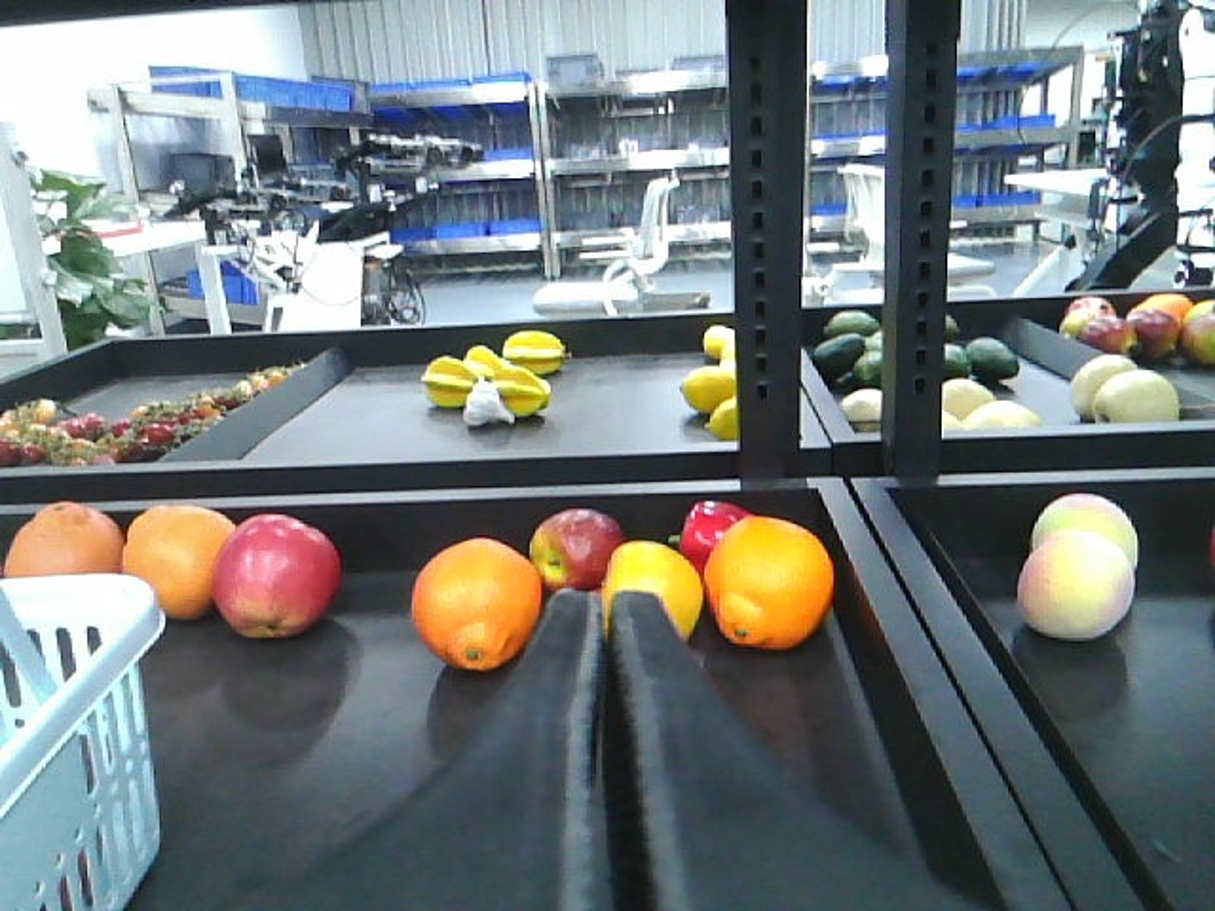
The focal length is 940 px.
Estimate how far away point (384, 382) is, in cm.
154.1
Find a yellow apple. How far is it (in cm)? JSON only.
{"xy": [654, 574], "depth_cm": 65.4}
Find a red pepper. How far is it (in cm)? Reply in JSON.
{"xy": [709, 528], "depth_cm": 74.8}
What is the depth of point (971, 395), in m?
1.041
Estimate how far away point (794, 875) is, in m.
0.062
